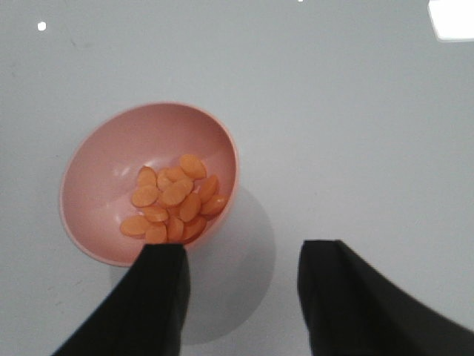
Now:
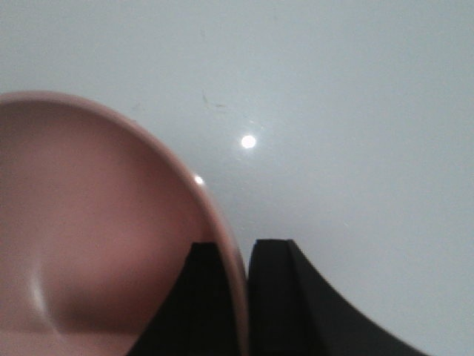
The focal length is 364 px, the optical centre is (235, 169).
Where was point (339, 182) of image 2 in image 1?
[193, 71]
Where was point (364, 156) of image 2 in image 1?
[210, 48]
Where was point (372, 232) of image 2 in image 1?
[222, 97]
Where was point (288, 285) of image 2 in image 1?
on the gripper
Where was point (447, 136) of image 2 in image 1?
[270, 19]
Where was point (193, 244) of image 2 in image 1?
on the gripper
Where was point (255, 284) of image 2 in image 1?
on the gripper
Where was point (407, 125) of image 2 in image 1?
[239, 20]
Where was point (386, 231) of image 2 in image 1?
[233, 93]
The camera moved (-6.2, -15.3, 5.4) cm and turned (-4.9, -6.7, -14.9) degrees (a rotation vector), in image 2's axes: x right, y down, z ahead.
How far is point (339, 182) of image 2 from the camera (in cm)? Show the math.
Same point in image 1: (193, 71)
Lens distortion: small
With the camera's turn undone = (193, 71) rotated by (4.9, 6.7, 14.9) degrees = (266, 35)
Shift in y = 35 - 182 = -147 px
Pixels from centre = 35 - 169 = -134 px
Depth = (focal length * move down - pixels from centre * move ahead) / shift = (364 * (-15.3) - (-134) * 5.4) / (-147) = (-5569.2 - (-723.6)) / (-147) = -4845.6 / (-147) = 33.0 cm
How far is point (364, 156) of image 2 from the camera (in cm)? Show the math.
Same point in image 1: (210, 48)
Lens distortion: small
With the camera's turn undone = (210, 48) rotated by (4.9, 6.7, 14.9) degrees = (289, 15)
Shift in y = 15 - 156 = -141 px
Pixels from centre = 15 - 169 = -154 px
Depth = (focal length * move down - pixels from centre * move ahead) / shift = (364 * (-15.3) - (-154) * 5.4) / (-141) = (-5569.2 - (-831.6)) / (-141) = -4737.6 / (-141) = 33.6 cm
